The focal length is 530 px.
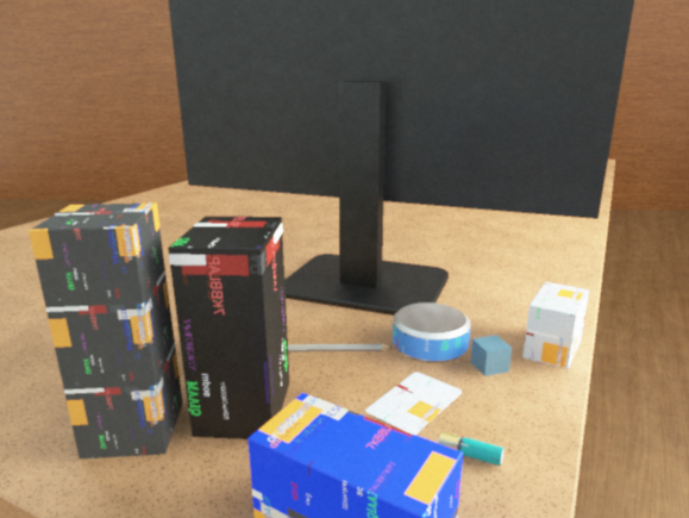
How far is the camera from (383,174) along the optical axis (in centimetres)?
69.7

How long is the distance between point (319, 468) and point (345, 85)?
48.2 centimetres

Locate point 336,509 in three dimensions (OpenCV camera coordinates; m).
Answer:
(-0.005, 0.147, 0.310)

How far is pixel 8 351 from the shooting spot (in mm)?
593

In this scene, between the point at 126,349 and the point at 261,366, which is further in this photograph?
the point at 261,366

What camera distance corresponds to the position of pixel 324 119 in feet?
2.32

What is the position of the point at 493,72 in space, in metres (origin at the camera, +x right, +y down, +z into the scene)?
(0.172, -0.216, 0.614)

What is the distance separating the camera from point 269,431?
13.43 inches

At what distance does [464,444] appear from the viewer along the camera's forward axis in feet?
1.40

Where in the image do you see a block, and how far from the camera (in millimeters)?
(490, 355), 534 millimeters

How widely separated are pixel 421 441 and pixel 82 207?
1.022ft

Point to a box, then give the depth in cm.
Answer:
(555, 324), 54.5 cm

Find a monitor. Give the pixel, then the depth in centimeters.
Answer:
[400, 101], 66.2 centimeters

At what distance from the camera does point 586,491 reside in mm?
1227

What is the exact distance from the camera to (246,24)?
702 mm

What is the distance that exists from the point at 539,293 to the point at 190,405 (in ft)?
1.24

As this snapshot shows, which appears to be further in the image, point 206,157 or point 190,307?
point 206,157

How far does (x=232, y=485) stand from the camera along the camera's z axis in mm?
402

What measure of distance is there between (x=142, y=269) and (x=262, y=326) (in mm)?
99

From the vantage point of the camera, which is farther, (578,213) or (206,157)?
(206,157)
